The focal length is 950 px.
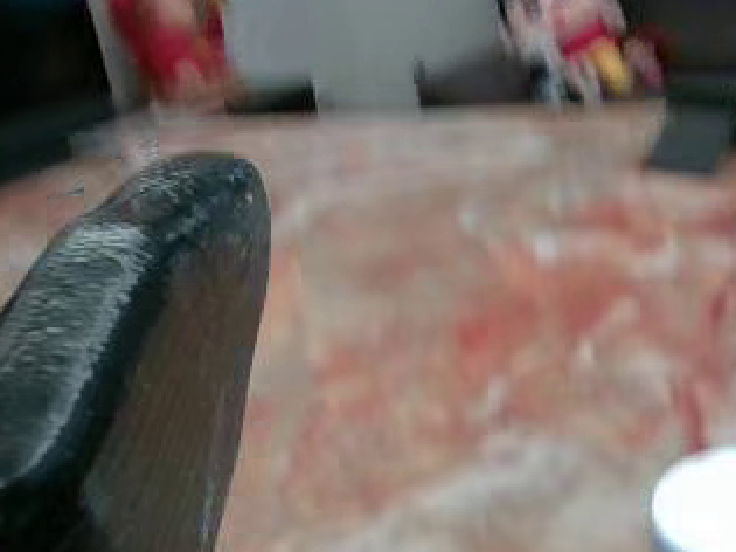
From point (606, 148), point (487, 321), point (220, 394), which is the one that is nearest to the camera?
point (220, 394)

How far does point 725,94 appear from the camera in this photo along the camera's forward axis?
0.700 metres

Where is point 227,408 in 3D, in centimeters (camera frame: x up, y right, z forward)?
(-1.2, -1.2, 8.8)

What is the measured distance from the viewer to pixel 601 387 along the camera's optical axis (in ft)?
1.389

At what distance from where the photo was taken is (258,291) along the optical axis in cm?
10.0

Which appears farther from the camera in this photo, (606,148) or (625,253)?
(606,148)

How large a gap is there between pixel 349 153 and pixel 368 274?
1.084 feet

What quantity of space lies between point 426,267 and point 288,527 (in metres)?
0.259

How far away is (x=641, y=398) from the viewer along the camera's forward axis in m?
0.407

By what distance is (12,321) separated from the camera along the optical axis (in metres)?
0.068

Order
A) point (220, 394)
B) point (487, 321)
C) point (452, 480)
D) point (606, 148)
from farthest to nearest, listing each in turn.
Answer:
point (606, 148) → point (487, 321) → point (452, 480) → point (220, 394)

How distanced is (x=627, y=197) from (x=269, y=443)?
35.4 centimetres

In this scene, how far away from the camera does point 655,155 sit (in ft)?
2.343

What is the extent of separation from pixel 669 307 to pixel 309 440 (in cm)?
20.3

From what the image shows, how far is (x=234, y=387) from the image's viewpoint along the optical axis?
0.092m

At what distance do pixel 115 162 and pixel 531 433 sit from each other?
29.02 inches

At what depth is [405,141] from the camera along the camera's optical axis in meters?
0.918

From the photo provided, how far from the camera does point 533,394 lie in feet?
1.403

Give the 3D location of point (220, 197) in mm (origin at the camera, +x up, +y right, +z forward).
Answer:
(7, -13, 85)

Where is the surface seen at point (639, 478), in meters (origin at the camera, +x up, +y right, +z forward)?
(-0.078, 0.105, 0.356)

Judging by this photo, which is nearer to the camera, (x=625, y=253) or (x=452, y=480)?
(x=452, y=480)

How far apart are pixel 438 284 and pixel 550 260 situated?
71 mm

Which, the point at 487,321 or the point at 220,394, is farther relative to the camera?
the point at 487,321
